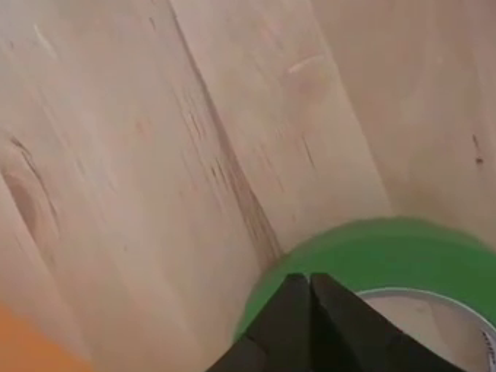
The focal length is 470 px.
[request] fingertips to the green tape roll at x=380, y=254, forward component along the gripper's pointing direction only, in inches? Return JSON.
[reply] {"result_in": 1.6}
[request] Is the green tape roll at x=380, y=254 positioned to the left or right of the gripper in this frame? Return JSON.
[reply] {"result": "right"}
